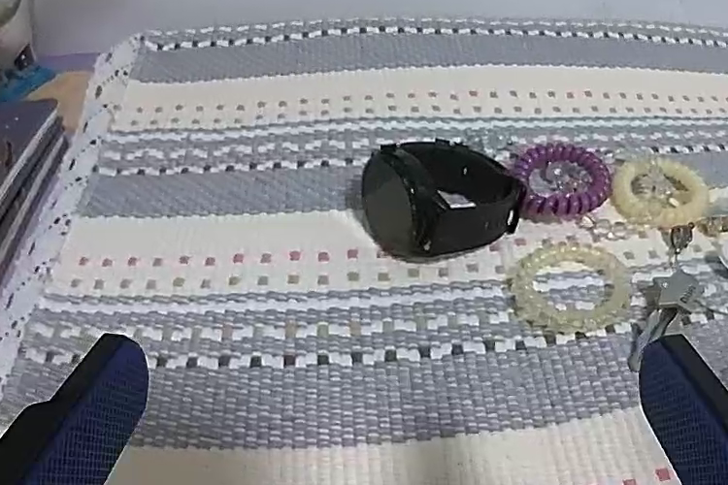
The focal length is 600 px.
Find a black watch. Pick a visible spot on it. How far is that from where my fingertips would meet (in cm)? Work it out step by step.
Where the fingertips would meet: pixel (398, 319), depth: about 13.1 cm
Black watch: pixel (439, 198), depth: about 24.4 cm
Ahead = object depth - fingertip depth = 24.4 - 13.1 = 11.3 cm
Right of the fingertips: about 1.6 cm
Down from the fingertips: about -2.1 cm
Distance = sqrt(ahead^2 + right^2 + down^2) = sqrt(11.3^2 + 1.6^2 + (-2.1)^2) = 11.6 cm
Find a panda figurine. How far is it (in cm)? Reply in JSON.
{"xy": [7, 7], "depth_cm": 35.6}
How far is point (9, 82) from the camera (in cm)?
38.0
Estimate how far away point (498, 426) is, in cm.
19.7
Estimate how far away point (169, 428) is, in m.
0.19
